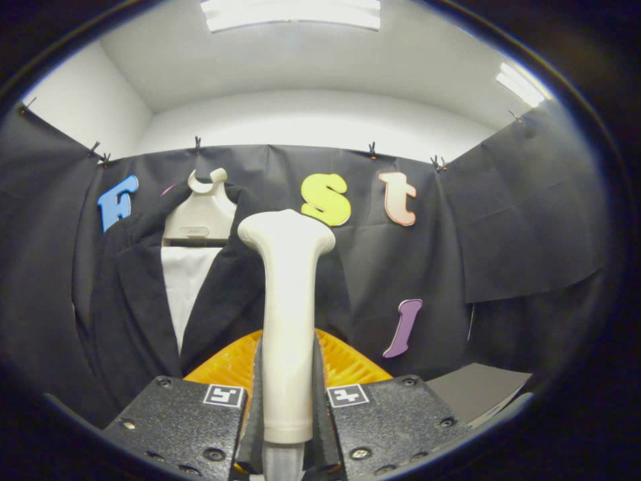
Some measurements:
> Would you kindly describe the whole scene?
A gripper with two black jaws holds a pale object upright in front of a dark fabric backdrop clipped up along its top edge. Colourful letters are fixed to the backdrop, and a dark jacket with a white panel at its opening hangs on the left. Above the cloth are white walls and a ceiling with bright lights.
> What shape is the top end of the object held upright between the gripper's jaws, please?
It flares out into a wide, rounded T-like shape.
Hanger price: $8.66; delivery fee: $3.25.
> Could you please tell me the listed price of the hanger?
It is $8.66.
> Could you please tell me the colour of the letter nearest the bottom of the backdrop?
That letter is purple.
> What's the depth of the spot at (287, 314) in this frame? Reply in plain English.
The distance from the camera to the spot at (287, 314) is 0.112 metres.
